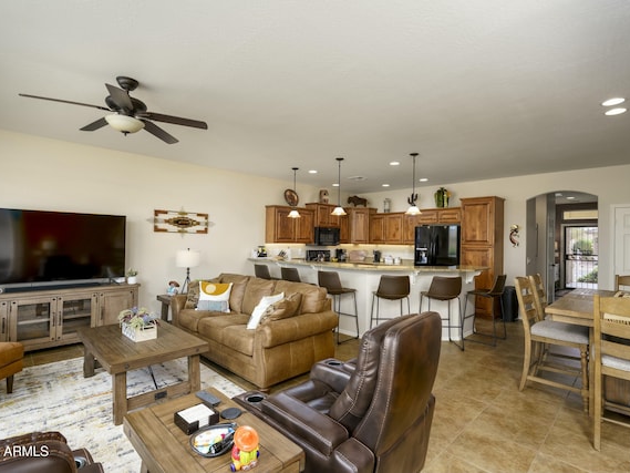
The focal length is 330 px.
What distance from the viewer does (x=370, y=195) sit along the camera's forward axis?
895 centimetres

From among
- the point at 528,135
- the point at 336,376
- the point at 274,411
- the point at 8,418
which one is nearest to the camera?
the point at 274,411

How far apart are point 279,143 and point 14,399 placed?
3.78 meters

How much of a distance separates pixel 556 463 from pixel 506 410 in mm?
681

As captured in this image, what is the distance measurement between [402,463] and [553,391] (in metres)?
2.50

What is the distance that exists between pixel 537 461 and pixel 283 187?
20.3 ft

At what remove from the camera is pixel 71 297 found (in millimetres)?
4414

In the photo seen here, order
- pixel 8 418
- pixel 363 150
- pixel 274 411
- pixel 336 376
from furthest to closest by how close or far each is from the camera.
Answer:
pixel 363 150, pixel 8 418, pixel 336 376, pixel 274 411

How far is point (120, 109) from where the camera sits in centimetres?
267

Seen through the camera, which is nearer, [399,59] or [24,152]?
[399,59]

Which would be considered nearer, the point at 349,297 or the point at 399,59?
the point at 399,59

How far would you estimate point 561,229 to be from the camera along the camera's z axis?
1073cm

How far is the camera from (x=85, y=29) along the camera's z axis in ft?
7.13

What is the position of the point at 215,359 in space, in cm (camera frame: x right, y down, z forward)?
(-109, 134, 369)

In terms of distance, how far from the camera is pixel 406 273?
4.77m

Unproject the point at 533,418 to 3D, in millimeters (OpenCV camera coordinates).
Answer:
(1815, 1510, 2740)

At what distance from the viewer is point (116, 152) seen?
515 cm

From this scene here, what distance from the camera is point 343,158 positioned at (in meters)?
5.28

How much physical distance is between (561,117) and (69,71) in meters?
4.54

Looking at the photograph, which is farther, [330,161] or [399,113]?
[330,161]

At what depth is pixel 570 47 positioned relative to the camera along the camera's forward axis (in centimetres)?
219

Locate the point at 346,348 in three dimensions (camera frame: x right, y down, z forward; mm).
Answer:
(425, 1521, 4545)

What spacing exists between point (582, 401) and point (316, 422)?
2.83m
